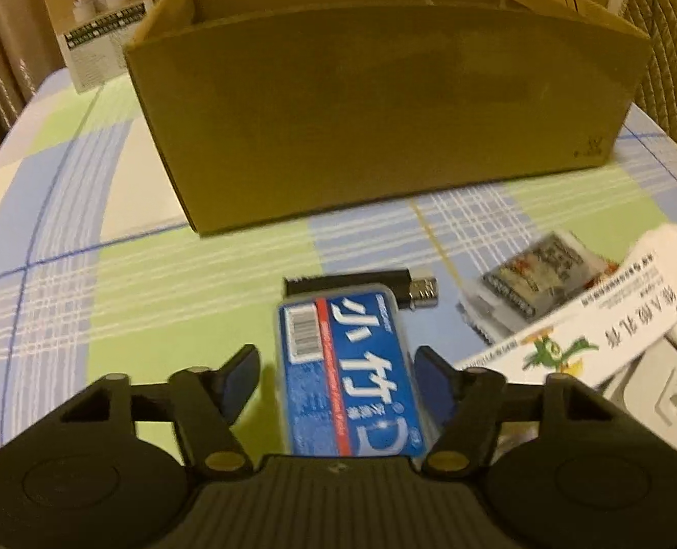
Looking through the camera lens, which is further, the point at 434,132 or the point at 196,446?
the point at 434,132

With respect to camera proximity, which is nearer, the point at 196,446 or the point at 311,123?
the point at 196,446

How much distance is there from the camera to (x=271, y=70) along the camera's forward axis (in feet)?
0.49

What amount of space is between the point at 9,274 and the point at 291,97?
0.25 m

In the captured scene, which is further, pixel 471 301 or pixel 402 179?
pixel 402 179

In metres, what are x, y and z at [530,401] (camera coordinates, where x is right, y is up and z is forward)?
(0.048, -0.032, 0.084)

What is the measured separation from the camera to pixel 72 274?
212mm

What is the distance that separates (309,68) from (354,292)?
0.10m

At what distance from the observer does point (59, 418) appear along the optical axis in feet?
0.21

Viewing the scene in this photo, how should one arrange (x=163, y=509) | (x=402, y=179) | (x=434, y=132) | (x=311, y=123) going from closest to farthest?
1. (x=163, y=509)
2. (x=311, y=123)
3. (x=434, y=132)
4. (x=402, y=179)

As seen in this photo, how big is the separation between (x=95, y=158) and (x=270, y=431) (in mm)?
288

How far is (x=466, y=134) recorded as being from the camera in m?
0.21

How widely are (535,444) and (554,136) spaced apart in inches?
9.37

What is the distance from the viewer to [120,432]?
62 millimetres

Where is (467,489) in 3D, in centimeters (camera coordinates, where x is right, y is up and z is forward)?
(2.1, -3.6, 5.4)

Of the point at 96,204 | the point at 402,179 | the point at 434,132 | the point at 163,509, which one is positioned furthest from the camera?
the point at 96,204

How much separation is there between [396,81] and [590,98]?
0.15m

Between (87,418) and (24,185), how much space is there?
0.34 meters

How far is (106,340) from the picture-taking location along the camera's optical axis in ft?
0.61

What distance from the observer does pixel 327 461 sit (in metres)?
0.06

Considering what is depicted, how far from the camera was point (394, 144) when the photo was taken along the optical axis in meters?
0.20

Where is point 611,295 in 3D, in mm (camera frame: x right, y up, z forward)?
(122, -11, 139)

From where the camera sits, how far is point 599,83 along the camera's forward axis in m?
0.19
